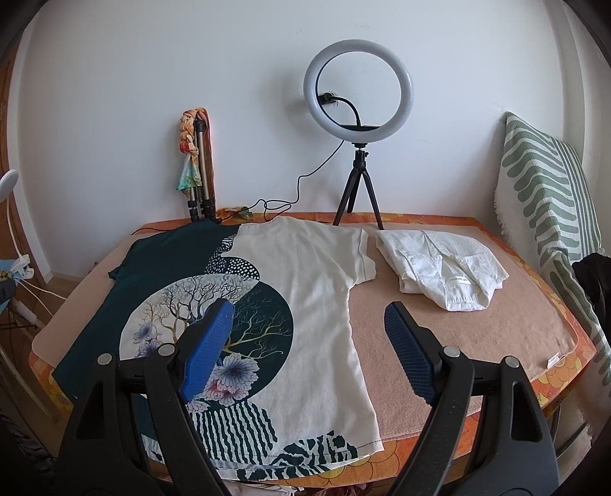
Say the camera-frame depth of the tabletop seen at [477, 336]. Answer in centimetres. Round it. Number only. 27
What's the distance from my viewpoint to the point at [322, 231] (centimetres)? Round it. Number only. 57
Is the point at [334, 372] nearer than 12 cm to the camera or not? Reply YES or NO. NO.
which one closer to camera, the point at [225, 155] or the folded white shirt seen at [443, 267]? folded white shirt seen at [443, 267]
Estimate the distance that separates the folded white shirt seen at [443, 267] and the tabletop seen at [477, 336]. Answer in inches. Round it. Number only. 6
